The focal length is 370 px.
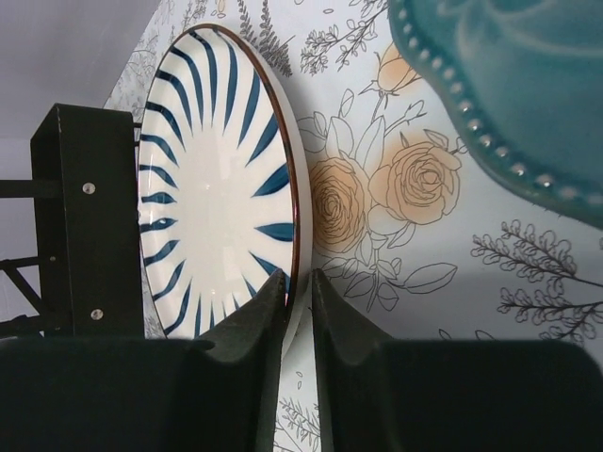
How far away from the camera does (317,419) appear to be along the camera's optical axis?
0.549ft

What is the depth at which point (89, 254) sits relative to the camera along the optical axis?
0.884 ft

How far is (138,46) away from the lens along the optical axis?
0.325 meters

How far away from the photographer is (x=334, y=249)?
15.0 cm

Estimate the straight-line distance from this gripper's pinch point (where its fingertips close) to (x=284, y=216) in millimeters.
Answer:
31

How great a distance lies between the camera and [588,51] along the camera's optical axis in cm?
7.0

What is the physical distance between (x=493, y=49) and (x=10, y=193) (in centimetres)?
28.7

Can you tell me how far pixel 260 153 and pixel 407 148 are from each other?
0.259 ft

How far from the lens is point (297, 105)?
0.161 meters

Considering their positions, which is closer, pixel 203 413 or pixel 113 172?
pixel 203 413

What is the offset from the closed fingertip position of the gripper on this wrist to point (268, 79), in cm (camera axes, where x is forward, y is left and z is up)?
(0.0, 1.2, 8.0)

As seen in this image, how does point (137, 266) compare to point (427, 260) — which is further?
point (137, 266)

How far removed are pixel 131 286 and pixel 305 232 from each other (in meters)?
0.207

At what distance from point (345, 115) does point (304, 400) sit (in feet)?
0.424

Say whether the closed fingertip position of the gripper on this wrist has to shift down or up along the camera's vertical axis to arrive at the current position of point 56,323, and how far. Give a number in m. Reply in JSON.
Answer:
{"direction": "down", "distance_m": 0.049}

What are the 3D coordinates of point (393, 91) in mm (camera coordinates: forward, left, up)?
(122, -30, 46)

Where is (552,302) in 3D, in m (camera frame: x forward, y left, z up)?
(0.091, -0.062, -0.018)

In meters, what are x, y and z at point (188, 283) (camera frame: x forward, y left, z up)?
(0.256, 0.078, -0.037)

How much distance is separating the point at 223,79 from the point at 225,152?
37 millimetres

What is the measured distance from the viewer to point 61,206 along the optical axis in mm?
485

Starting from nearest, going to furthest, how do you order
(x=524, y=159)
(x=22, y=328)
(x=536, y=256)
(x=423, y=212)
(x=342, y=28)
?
(x=524, y=159), (x=536, y=256), (x=423, y=212), (x=342, y=28), (x=22, y=328)

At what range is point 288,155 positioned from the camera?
0.143 metres

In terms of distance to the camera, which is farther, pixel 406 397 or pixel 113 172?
pixel 113 172

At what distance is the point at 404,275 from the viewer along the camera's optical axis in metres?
0.125

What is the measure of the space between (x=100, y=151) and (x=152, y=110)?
0.055m

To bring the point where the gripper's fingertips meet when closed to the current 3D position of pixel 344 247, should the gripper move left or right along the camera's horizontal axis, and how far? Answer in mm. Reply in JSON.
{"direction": "right", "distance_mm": 18}

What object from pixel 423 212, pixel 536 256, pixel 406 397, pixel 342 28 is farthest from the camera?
pixel 342 28
